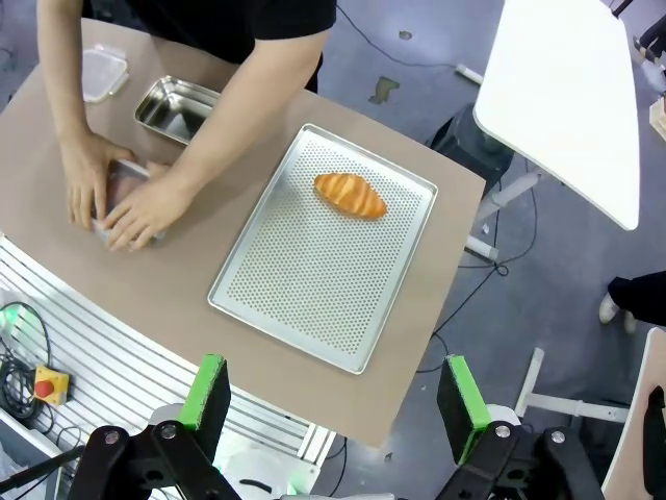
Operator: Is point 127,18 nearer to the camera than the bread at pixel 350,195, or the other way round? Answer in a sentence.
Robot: Of point 127,18 and the bread at pixel 350,195, the one nearer the lens is the bread at pixel 350,195.
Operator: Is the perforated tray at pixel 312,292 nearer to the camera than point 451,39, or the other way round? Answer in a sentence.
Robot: Of the perforated tray at pixel 312,292 and point 451,39, the one nearer the lens is the perforated tray at pixel 312,292.
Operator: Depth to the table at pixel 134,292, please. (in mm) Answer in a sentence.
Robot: Measured from the camera, the table at pixel 134,292 is 636 mm away.
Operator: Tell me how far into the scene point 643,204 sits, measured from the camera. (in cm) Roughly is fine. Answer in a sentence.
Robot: The distance between the lens and point 643,204 is 195 cm.
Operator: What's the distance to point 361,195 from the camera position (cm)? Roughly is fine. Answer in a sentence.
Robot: Point 361,195 appears at a camera distance of 68 cm.
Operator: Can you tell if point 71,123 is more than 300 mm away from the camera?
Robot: yes
